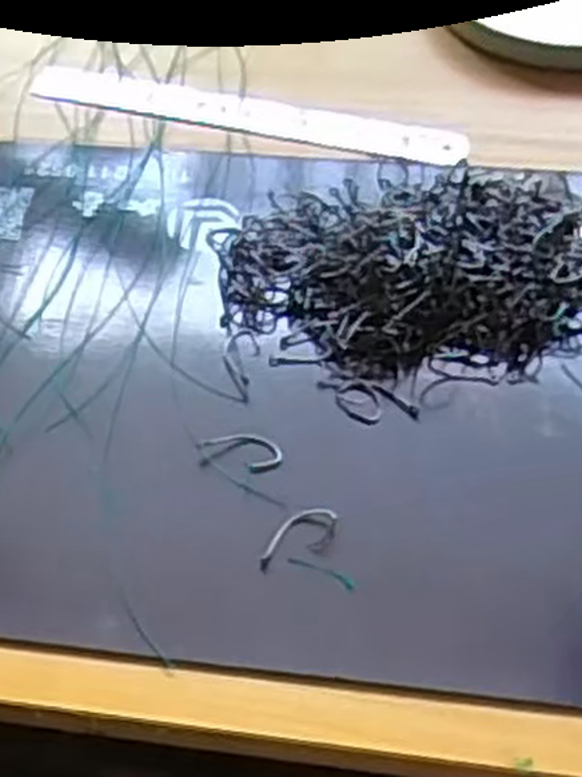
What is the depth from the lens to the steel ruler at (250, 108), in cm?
40.2
